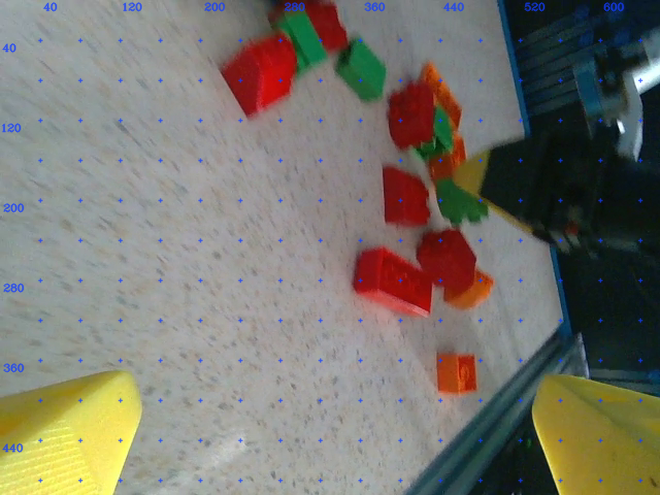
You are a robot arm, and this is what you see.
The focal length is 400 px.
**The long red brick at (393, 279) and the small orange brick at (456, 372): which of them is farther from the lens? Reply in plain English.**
Seen from the camera, of the long red brick at (393, 279) and the small orange brick at (456, 372) the further one is the small orange brick.

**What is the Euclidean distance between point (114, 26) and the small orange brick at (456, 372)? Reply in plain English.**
The segment joining point (114, 26) and the small orange brick at (456, 372) has a length of 321mm.

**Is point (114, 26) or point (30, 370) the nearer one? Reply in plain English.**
Between point (114, 26) and point (30, 370), the one more in the foreground is point (30, 370).

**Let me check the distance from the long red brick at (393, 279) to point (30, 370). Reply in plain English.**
distance from the long red brick at (393, 279) to point (30, 370) is roughly 201mm

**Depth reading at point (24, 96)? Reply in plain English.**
The z-distance from the camera to point (24, 96) is 158mm.

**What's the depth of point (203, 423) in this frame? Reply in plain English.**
The distance from the camera to point (203, 423) comes out to 189mm.

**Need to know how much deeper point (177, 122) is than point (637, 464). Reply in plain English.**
How much farther point (177, 122) is than point (637, 464) from the camera: 140mm.

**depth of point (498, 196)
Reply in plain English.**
Point (498, 196) has a depth from the camera of 266mm.

